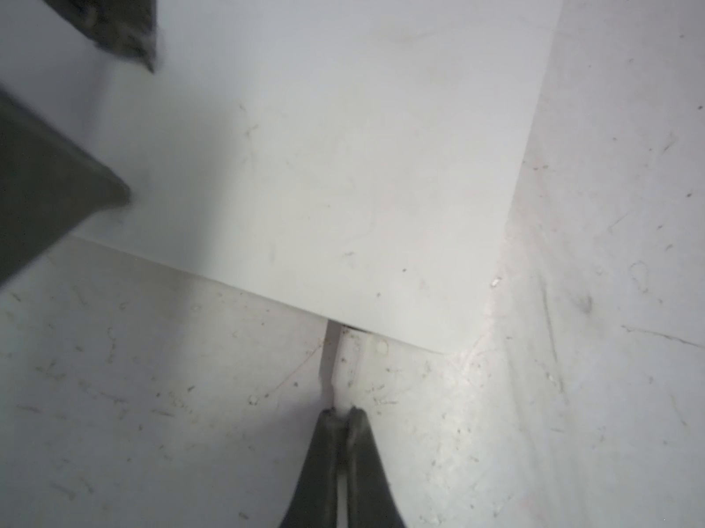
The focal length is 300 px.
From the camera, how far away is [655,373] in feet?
0.341

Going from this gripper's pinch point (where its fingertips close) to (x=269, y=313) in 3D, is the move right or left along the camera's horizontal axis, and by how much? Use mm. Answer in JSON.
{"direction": "left", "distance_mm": 25}

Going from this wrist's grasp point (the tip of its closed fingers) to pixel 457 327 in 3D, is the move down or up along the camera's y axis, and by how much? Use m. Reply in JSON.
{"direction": "up", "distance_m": 0.030}

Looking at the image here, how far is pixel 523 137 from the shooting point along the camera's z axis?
3.96 inches

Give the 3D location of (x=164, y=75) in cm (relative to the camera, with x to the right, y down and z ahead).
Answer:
(-5.9, -5.6, 9.2)

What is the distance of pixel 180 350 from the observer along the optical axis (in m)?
0.093

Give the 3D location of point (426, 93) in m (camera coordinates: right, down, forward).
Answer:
(0.024, -0.052, 0.096)

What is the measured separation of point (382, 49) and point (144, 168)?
84 mm

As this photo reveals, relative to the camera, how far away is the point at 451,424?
99 millimetres

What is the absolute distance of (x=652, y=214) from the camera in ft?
0.344

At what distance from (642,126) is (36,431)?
221 millimetres

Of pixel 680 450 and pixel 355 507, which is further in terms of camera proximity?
pixel 680 450

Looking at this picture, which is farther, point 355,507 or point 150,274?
point 150,274

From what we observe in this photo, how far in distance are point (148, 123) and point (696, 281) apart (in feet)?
0.626

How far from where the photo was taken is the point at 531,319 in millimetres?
101

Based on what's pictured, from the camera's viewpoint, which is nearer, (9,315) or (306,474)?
(306,474)

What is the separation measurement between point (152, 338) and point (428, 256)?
0.091 metres

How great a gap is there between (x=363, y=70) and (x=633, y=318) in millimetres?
121

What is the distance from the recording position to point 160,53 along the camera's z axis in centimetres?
9.2

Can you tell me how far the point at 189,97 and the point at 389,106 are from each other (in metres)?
0.063

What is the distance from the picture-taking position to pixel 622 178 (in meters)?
0.104

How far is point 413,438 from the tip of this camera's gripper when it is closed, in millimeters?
22

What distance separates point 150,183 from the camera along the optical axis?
92 millimetres

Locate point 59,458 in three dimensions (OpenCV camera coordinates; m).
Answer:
(-0.091, 0.056, 0.090)

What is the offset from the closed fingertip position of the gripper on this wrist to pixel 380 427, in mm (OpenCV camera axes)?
(11, 0, 2)
